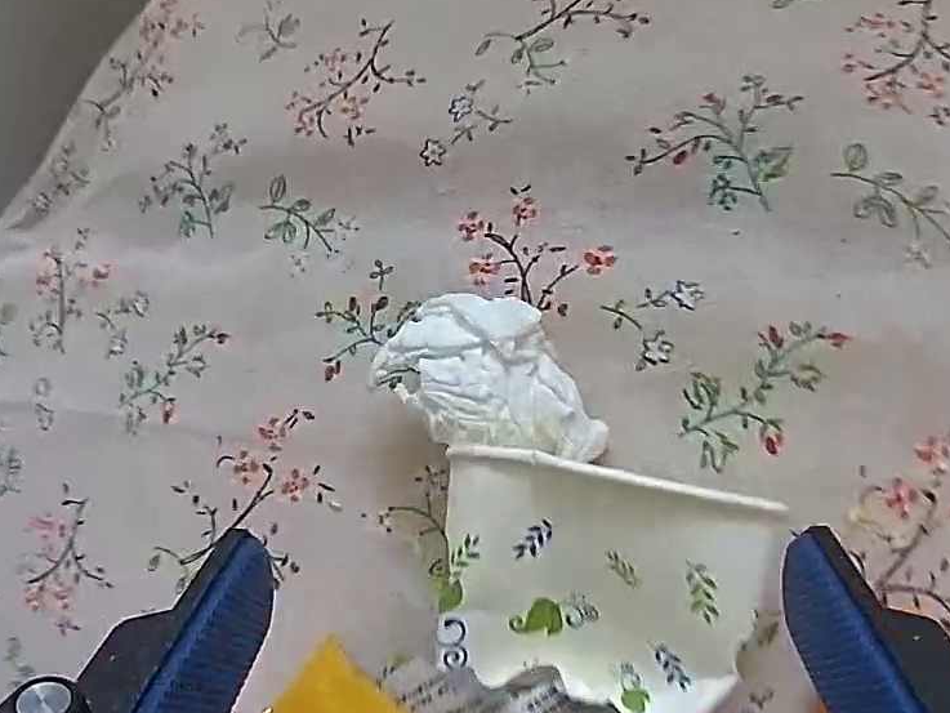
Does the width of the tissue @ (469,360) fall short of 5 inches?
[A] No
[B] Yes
[B] Yes
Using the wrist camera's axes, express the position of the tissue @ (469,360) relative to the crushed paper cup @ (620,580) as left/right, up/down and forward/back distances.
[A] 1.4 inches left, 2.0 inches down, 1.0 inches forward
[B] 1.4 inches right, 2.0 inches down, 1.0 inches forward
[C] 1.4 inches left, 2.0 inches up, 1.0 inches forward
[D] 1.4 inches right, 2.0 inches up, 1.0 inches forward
[C] 1.4 inches left, 2.0 inches up, 1.0 inches forward
